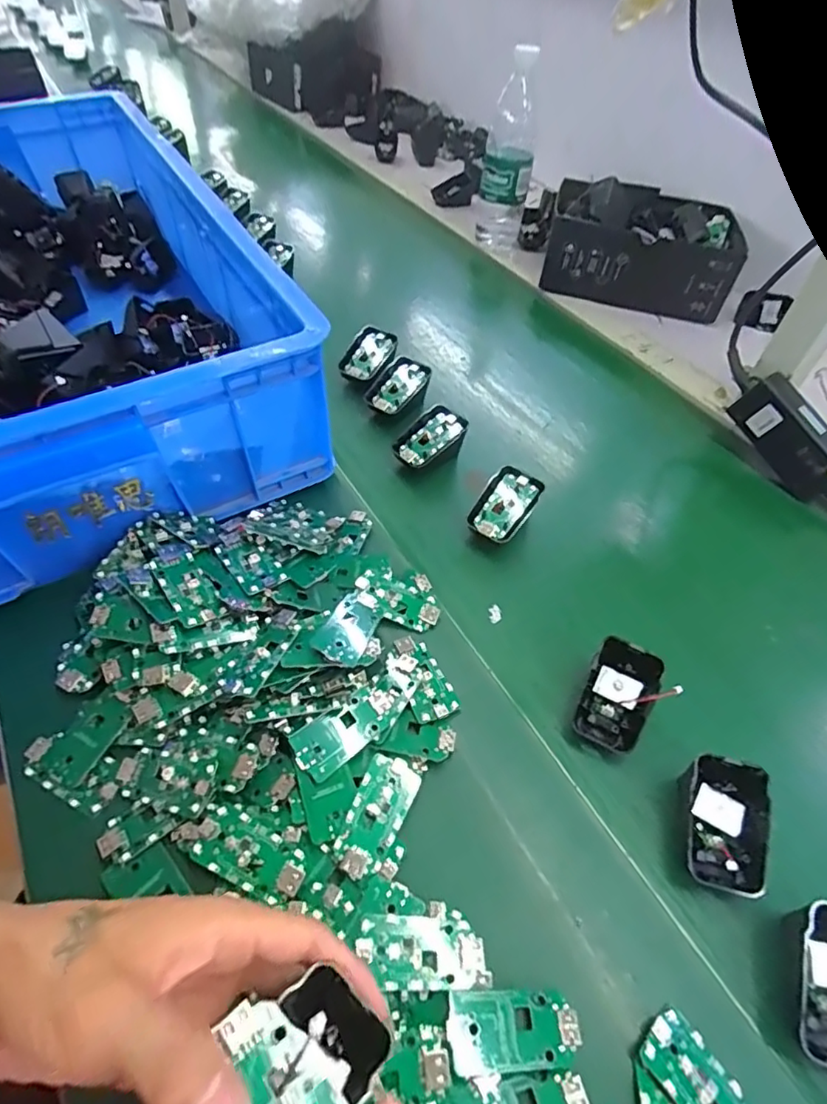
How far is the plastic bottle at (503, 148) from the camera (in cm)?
78.1
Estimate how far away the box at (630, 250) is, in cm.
78.0
